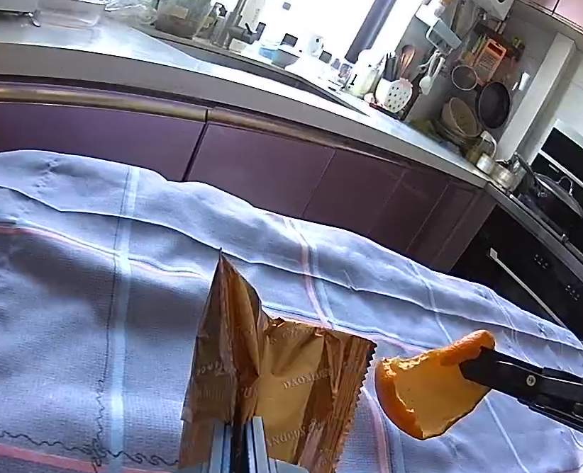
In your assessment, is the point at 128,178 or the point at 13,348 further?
the point at 128,178

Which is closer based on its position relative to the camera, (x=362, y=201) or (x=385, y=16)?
(x=362, y=201)

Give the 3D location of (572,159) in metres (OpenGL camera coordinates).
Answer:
(1.320, 0.423, -1.729)

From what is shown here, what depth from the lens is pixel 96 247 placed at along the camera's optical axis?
0.255m

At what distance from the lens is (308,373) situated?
0.139m

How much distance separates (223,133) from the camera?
0.672 metres

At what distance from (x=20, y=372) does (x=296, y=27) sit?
1360 millimetres

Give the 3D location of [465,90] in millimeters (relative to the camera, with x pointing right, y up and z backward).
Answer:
(872, 753, -1980)

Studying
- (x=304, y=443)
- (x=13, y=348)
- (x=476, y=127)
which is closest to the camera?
(x=304, y=443)

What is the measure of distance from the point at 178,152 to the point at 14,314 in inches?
18.71

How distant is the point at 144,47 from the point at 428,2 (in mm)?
1452

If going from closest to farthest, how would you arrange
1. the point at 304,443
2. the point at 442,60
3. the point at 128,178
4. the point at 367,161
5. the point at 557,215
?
the point at 304,443 < the point at 128,178 < the point at 367,161 < the point at 557,215 < the point at 442,60

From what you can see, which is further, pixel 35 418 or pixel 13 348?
pixel 13 348

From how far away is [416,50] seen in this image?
66.10 inches

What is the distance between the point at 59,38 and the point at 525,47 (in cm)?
222.0

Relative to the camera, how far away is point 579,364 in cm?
58.9

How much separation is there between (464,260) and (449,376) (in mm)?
1612

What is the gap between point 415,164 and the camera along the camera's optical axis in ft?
3.822

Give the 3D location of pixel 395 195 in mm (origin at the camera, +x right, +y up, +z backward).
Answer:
(288, 119, -1191)

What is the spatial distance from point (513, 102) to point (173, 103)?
77.33 inches

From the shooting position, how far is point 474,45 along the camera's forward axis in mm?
1895

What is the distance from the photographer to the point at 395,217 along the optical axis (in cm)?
127.3

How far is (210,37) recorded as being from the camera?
3.545 feet
